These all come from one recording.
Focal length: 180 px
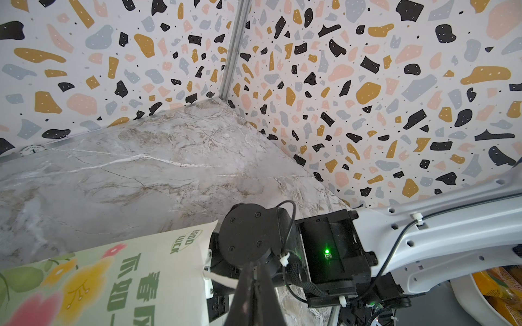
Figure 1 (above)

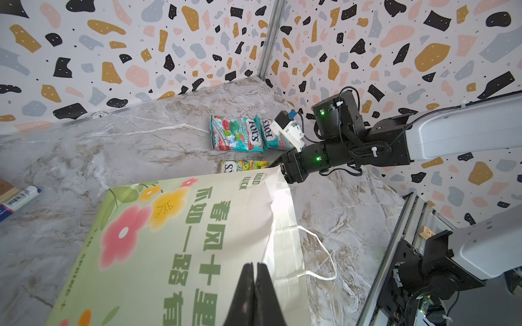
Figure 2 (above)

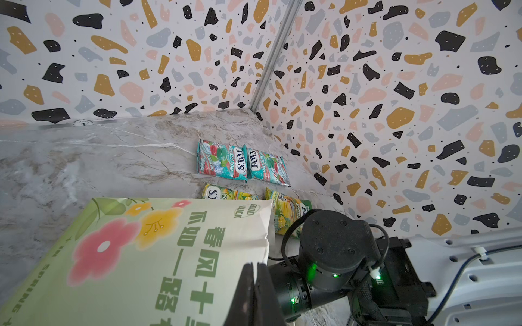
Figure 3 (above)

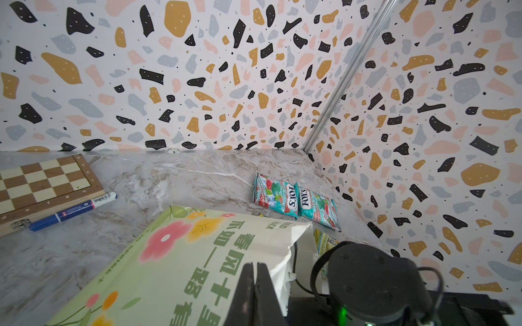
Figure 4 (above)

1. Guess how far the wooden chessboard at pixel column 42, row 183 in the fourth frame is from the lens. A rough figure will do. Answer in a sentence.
It's about 0.35 m away.
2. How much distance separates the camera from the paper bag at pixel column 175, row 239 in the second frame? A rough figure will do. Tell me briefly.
Roughly 0.17 m from the viewpoint.
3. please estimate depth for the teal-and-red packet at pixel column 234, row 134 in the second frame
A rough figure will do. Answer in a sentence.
It's about 0.50 m away.
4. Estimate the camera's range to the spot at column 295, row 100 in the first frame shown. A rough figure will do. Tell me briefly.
0.69 m, roughly.
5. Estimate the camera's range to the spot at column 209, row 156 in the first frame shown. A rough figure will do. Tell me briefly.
Maybe 0.57 m.
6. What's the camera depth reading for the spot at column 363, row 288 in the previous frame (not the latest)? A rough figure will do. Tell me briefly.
Around 0.20 m.
